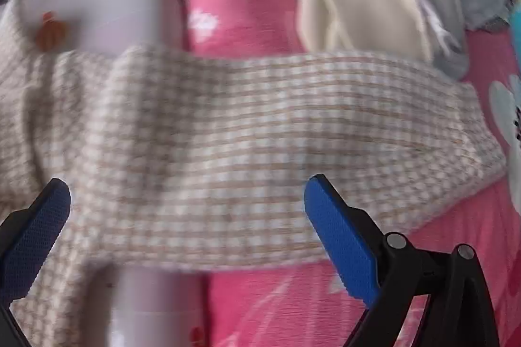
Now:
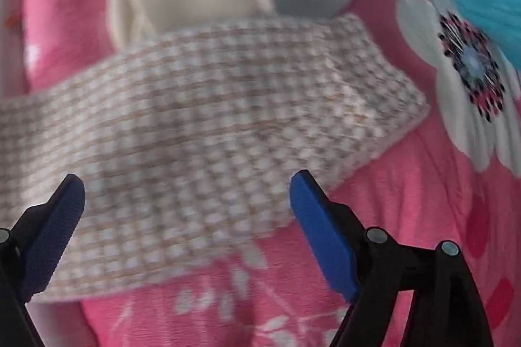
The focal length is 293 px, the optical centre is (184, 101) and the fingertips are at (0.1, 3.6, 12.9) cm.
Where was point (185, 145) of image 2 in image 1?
[368, 145]
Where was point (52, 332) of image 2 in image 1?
[164, 305]
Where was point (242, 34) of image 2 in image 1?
[415, 73]
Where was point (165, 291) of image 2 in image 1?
[326, 269]
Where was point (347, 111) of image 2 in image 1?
[464, 154]
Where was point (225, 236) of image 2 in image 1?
[388, 226]
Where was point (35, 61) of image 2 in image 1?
[211, 30]
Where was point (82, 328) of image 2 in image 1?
[199, 306]
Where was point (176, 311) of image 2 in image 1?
[330, 289]
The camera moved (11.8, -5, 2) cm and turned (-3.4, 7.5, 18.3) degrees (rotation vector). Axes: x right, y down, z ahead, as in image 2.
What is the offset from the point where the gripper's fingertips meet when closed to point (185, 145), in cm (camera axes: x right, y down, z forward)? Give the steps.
Same point in image 1: (368, 145)
Lens distortion: too large to triangulate
Depth ≈ 19.0 cm
Right of the camera = (x − centre x) × depth / focal length = (185 − 184) × 19.0 / 293 = 0.1 cm
Down from the camera = (y − centre y) × depth / focal length = (145 − 101) × 19.0 / 293 = 2.9 cm
Offset = (right, down, depth) − fingertips = (0.1, 2.9, 19.0) − (0.1, 3.6, 12.9) = (0.0, -0.7, 6.1) cm
Would the fingertips close on that exact spot? no
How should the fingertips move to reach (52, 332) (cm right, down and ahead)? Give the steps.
Same point in image 1: (164, 305)
Lens distortion: too large to triangulate
Depth ≈ 17.0 cm
Right of the camera ≈ -11.1 cm
Down from the camera ≈ 19.5 cm
Offset = (right, down, depth) − fingertips = (-11.1, 19.5, 17.0) − (0.1, 3.6, 12.9) = (-11.2, 15.9, 4.1) cm
Would the fingertips close on that exact spot? no
